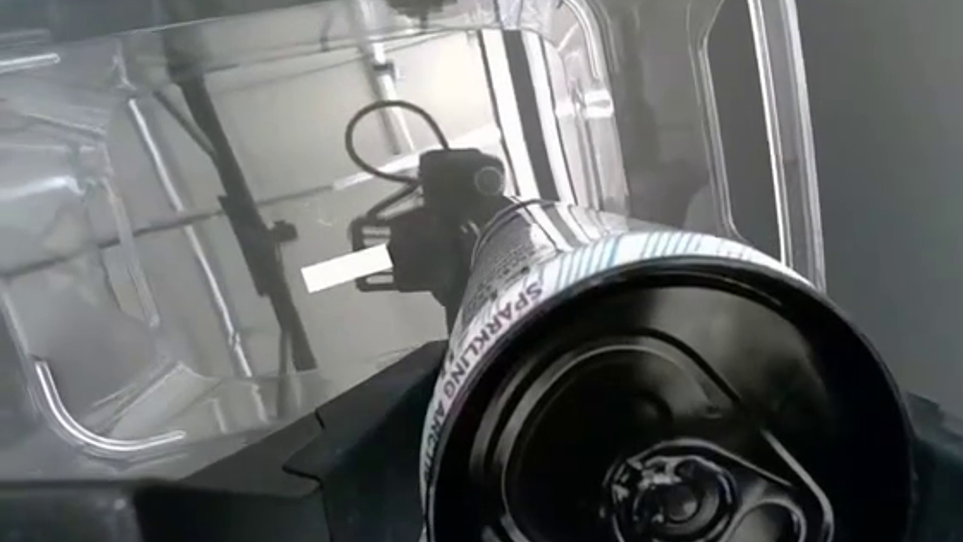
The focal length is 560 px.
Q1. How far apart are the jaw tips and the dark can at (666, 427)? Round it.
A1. 4 cm

